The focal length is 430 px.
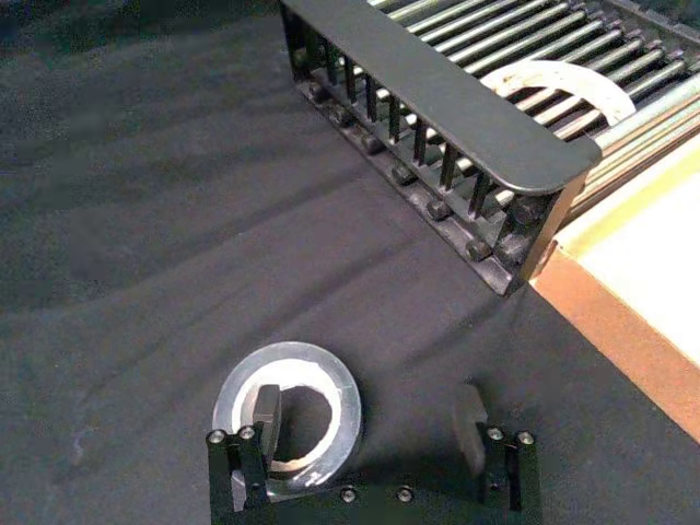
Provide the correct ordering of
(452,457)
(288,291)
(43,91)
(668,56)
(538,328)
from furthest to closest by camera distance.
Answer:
(43,91) → (668,56) → (288,291) → (538,328) → (452,457)

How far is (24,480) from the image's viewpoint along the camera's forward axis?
0.607 ft

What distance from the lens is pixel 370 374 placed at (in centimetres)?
19.7

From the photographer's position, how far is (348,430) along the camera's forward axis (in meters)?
0.162

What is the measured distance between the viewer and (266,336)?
8.32 inches

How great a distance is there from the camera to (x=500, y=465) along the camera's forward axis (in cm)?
14.5

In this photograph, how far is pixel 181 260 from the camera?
0.240 meters

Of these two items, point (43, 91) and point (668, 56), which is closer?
point (668, 56)

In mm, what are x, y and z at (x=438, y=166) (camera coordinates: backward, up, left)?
(-235, 56, -47)

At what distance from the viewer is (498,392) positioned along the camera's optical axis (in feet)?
0.615

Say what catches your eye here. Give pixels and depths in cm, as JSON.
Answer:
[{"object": "silver tape", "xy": [287, 417], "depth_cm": 19.0}]

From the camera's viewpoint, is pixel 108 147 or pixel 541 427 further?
pixel 108 147

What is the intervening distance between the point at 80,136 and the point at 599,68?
36.4cm

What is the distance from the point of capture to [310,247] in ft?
0.777

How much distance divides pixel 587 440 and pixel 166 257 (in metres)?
0.225

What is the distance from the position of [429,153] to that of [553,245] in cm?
8.6

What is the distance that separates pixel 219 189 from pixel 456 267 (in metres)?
0.151

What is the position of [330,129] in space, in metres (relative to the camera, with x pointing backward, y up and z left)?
(-0.286, 0.093, 0.015)
